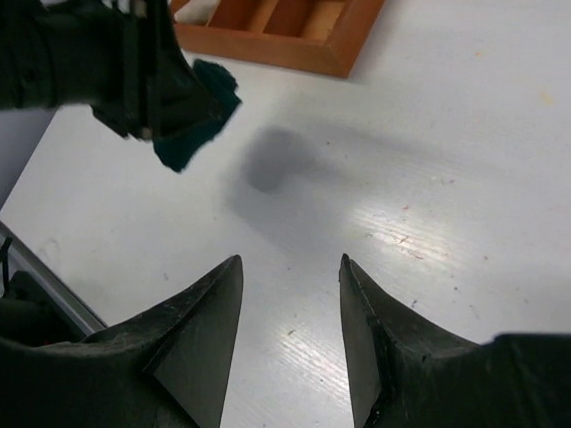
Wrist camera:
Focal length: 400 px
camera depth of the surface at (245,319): 0.372 m
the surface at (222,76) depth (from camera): 0.347 m
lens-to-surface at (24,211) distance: 0.622 m
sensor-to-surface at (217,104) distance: 0.345 m
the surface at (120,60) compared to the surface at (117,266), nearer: the surface at (120,60)
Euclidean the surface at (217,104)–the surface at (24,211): 0.451 m
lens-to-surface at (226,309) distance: 0.123 m
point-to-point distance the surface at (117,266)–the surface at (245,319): 0.201 m
